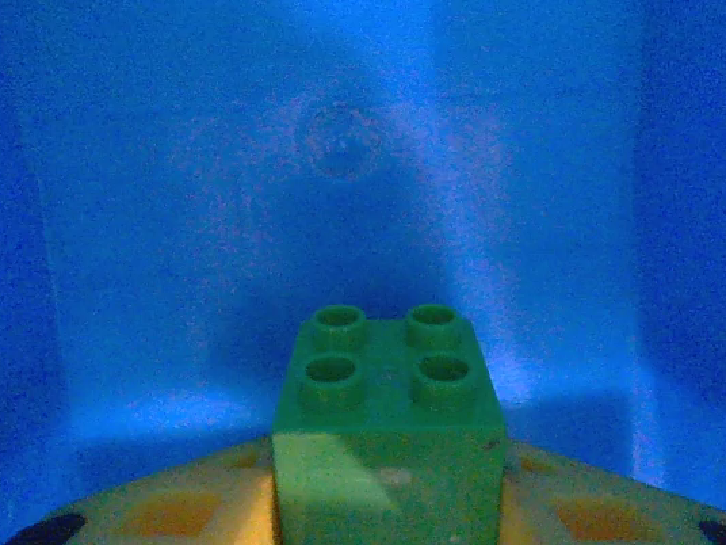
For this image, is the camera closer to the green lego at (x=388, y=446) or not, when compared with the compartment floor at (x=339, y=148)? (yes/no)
yes
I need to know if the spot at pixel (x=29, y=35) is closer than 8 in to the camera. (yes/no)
yes
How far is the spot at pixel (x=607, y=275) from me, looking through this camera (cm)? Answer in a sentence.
The spot at pixel (x=607, y=275) appears at a camera distance of 11.4 cm.
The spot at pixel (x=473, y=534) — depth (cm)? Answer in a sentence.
Measured from the camera, the spot at pixel (x=473, y=534) is 7.6 cm away.
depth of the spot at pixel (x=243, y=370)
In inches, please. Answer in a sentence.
The spot at pixel (x=243, y=370) is at a depth of 4.5 in.
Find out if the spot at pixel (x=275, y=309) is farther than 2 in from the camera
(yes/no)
yes
